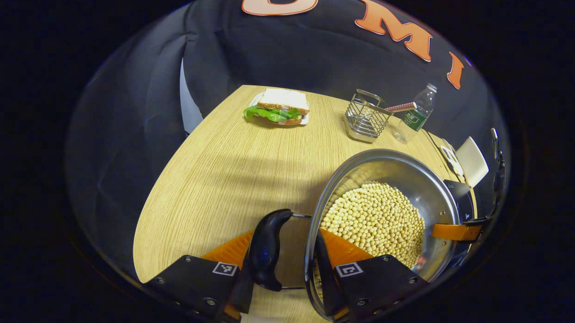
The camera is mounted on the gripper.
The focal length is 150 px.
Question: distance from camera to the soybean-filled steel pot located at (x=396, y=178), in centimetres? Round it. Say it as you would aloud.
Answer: eighteen centimetres

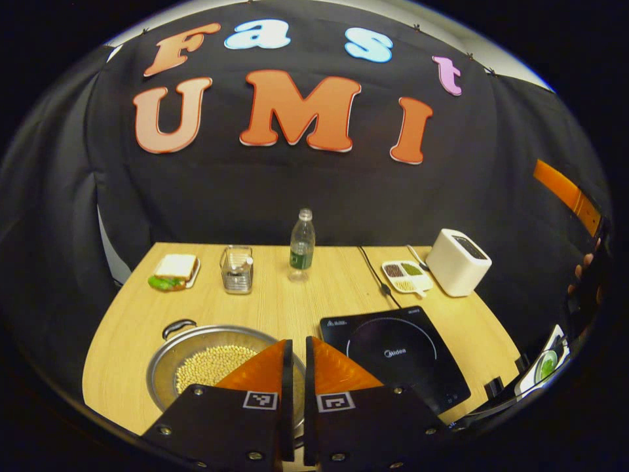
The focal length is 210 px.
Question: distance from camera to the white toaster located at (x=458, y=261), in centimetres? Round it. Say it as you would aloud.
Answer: forty-seven centimetres

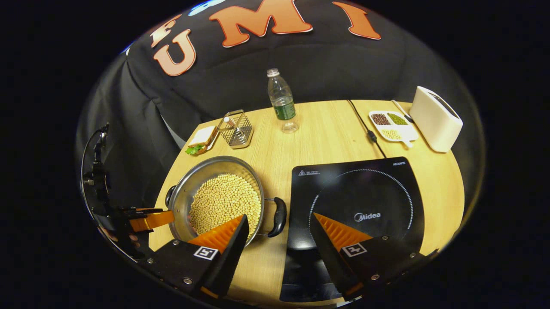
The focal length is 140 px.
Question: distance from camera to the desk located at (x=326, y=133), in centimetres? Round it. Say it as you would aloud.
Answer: thirty-eight centimetres

